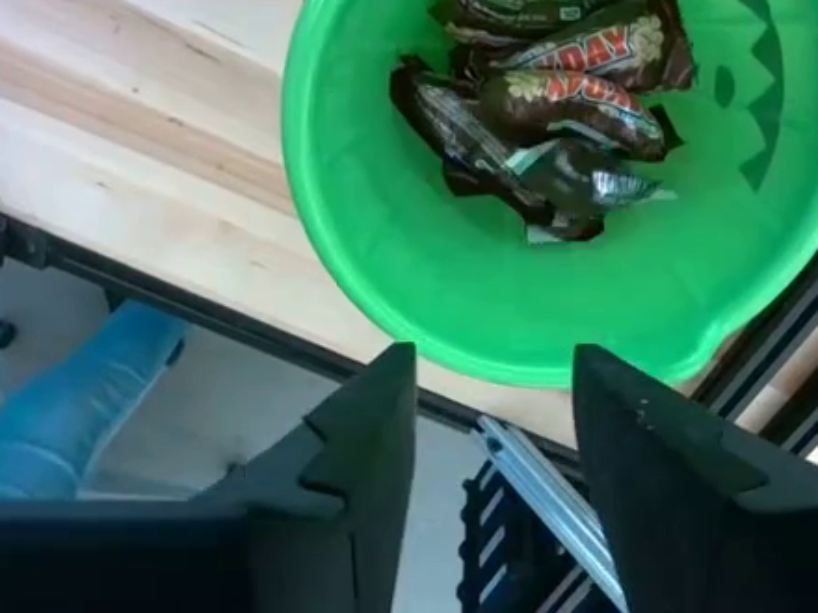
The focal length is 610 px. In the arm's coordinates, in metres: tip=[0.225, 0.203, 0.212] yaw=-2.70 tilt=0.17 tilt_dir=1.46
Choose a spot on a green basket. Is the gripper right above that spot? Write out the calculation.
Green basket: pixel (577, 151)
Where the gripper would land: (515, 144)
Gap right in the image ≈ 0.025 m
Gap up in the image ≈ -0.002 m
Image right, in the arm's axes = (cos(yaw), sin(yaw)) = (cos(-2.70), sin(-2.70)) = (-0.904, -0.427)
Image up, in the arm's axes = (-sin(yaw), cos(yaw)) = (0.427, -0.904)
Move = gap right × image right + gap up × image up = 0.025 × (-0.904, -0.427) + (-0.002) × (0.427, -0.904) = (-0.023, -0.009) m
Goal = tip + move = (0.225, 0.203) + (-0.023, -0.009) = (0.202, 0.194) m
Length of the move = √((-0.023)² + (-0.009)²) = 0.025 m
Lined up (within 0.02 m)? 0.025 ≥ 0.02, so no
